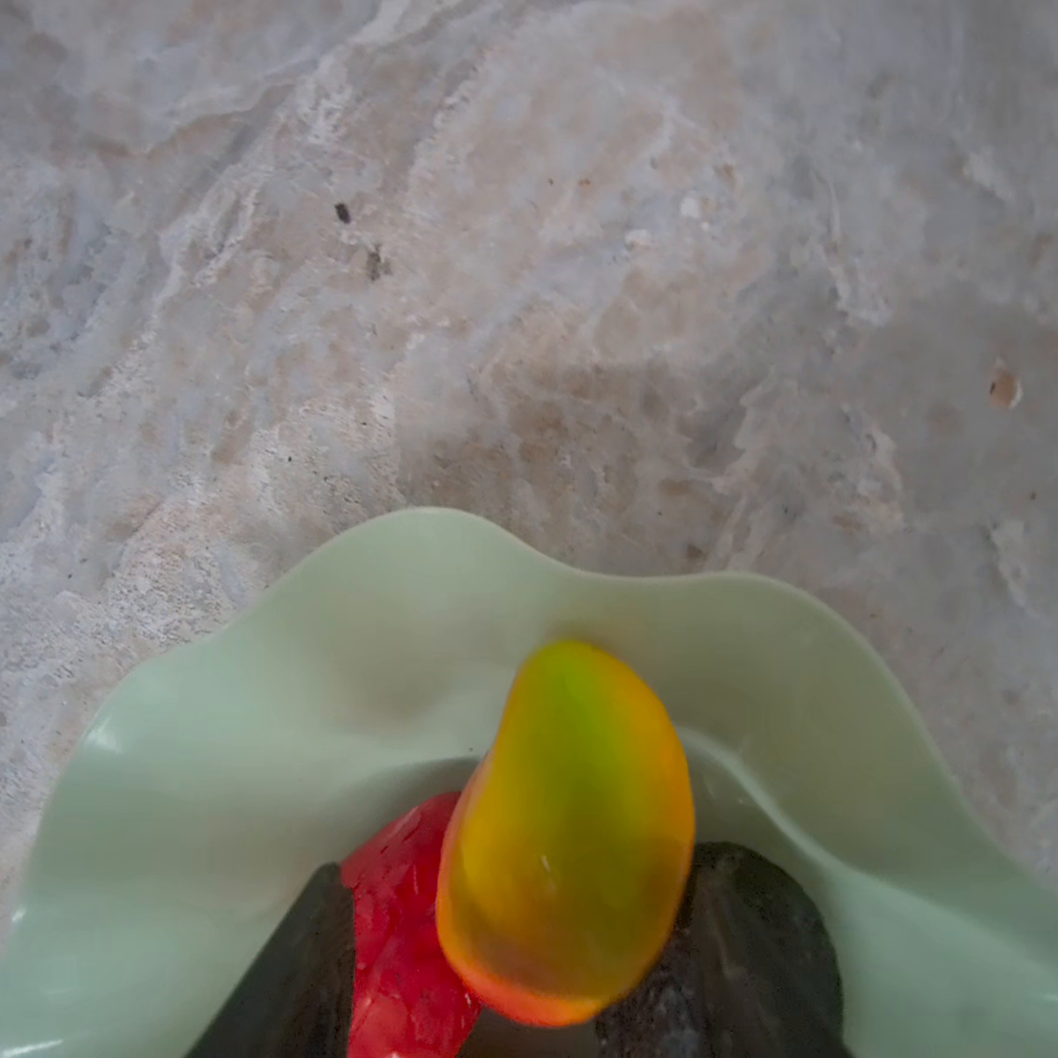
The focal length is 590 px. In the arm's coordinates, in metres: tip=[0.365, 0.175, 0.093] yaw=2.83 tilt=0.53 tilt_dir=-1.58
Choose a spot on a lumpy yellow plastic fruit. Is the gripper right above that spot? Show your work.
Lumpy yellow plastic fruit: pixel (565, 865)
Spot straight below the gripper: (550, 876)
Gap right in the picture: about 0.003 m
Gap up in the picture: about 0.002 m
Picture right, in the arm's axes = (cos(yaw), sin(yaw)) = (cos(2.83), sin(2.83)) = (-0.952, 0.307)
Picture up, in the arm's axes = (-sin(yaw), cos(yaw)) = (-0.307, -0.952)
Move = gap right * picture right + gap up * picture up = 0.003 * (-0.952, 0.307) + 0.002 * (-0.307, -0.952) = (-0.003, -0.001) m
Target = tip + move = (0.365, 0.175) + (-0.003, -0.001) = (0.362, 0.174) m
Distance to move = sqrt((-0.003)^2 + (-0.001)^2) = 0.003 m
Lined up (within 0.02 m)? 0.003 < 0.02, so yes
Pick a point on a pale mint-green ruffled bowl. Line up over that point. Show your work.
Pale mint-green ruffled bowl: pixel (288, 729)
Spot straight below the gripper: (550, 876)
Gap right in the picture: about -0.072 m
Gap up in the picture: about 0.012 m
Picture right, in the arm's axes = (cos(yaw), sin(yaw)) = (cos(2.83), sin(2.83)) = (-0.952, 0.307)
Picture up, in the arm's axes = (-sin(yaw), cos(yaw)) = (-0.307, -0.952)
Move = gap right * picture right + gap up * picture up = -0.072 * (-0.952, 0.307) + 0.012 * (-0.307, -0.952) = (0.065, -0.034) m
Target = tip + move = (0.365, 0.175) + (0.065, -0.034) = (0.430, 0.141) m
Distance to move = sqrt(0.065^2 + (-0.034)^2) = 0.073 m
Lined up before the move (within 0.02 m)? 0.073 >= 0.02, so no
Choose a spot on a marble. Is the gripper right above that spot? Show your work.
Marble: pixel (923, 306)
Spot straight below the gripper: (550, 876)
Gap right in the picture: about 0.089 m
Gap up in the picture: about 0.113 m
Picture right, in the arm's axes = (cos(yaw), sin(yaw)) = (cos(2.83), sin(2.83)) = (-0.952, 0.307)
Picture up, in the arm's axes = (-sin(yaw), cos(yaw)) = (-0.307, -0.952)
Move = gap right * picture right + gap up * picture up = 0.089 * (-0.952, 0.307) + 0.113 * (-0.307, -0.952) = (-0.119, -0.080) m
Target = tip + move = (0.365, 0.175) + (-0.119, -0.080) = (0.246, 0.095) m
Distance to move = sqrt((-0.119)^2 + (-0.080)^2) = 0.143 m
Lined up (within 0.02 m)? 0.143 >= 0.02, so no
